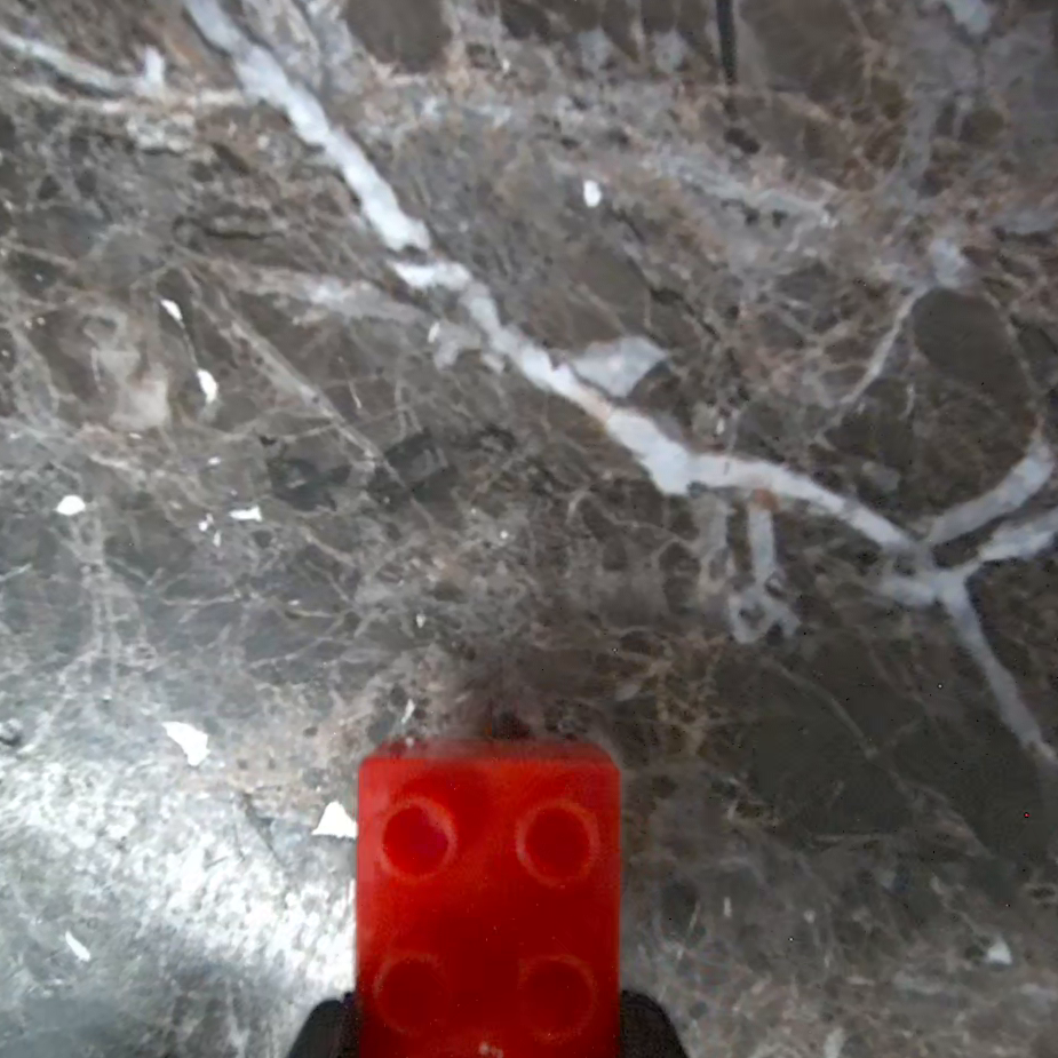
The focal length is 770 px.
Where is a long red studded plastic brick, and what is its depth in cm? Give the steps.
Location: (486, 971)
Edges: (360, 1002), (617, 1005)
Size in the image = sqrt((617 - 360)**2 + (1005 - 1002)**2) = 257 px
True size ~ 2.9 cm
Distance from the camera = focal length * true size / size in the image = 770 * 2.9 / 257 = 8.7 cm
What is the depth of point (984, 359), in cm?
11.8
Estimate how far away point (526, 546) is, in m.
0.12
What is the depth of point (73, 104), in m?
0.12
